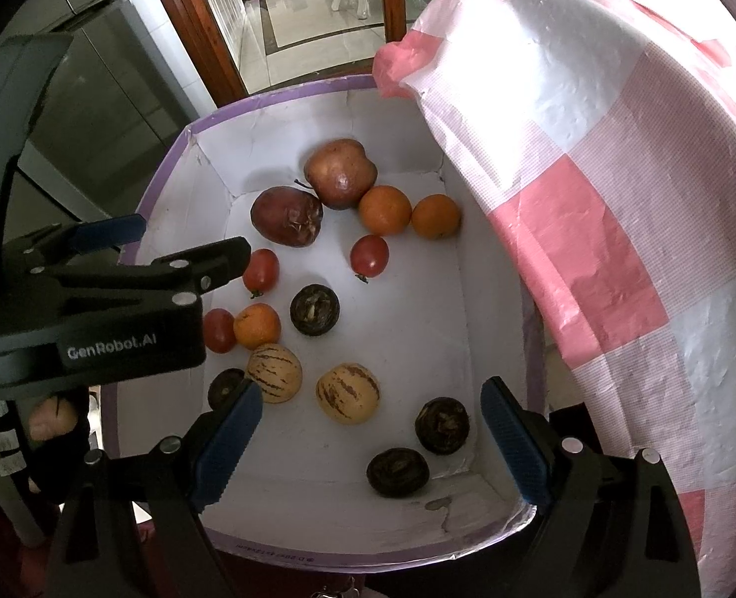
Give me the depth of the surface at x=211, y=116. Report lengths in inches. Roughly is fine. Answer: That's 8 inches.
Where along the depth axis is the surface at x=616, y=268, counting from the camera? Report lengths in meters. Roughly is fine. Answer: Close to 0.06 meters.
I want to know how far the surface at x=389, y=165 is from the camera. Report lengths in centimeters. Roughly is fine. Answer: The surface at x=389, y=165 sits about 29 centimeters away.
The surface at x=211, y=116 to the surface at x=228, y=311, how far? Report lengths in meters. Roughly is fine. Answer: Around 0.18 meters.
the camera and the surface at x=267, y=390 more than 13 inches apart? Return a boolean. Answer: False
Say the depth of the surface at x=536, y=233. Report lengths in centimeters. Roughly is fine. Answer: It's 8 centimeters away.
